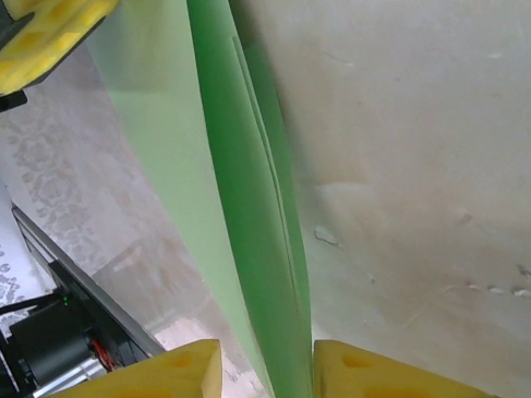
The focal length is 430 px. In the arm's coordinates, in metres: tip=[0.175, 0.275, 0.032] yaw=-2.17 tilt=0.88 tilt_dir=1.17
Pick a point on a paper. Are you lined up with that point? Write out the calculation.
Paper: at (244, 205)
Going straight down, the gripper lands at: (280, 351)
Error right in the image ≈ -0.018 m
Error up in the image ≈ 0.028 m
Image right, in the arm's axes = (cos(yaw), sin(yaw)) = (cos(-2.17), sin(-2.17)) = (-0.564, -0.826)
Image up, in the arm's axes = (-sin(yaw), cos(yaw)) = (0.826, -0.564)
Move = error right × image right + error up × image up = -0.018 × (-0.564, -0.826) + 0.028 × (0.826, -0.564) = (0.033, -0.001) m
Goal = tip + move = (0.175, 0.275) + (0.033, -0.001) = (0.208, 0.274) m
Distance to move = √(0.033² + (-0.001)²) = 0.033 m
Lined up (within 0.02 m)? 0.033 ≥ 0.02, so no
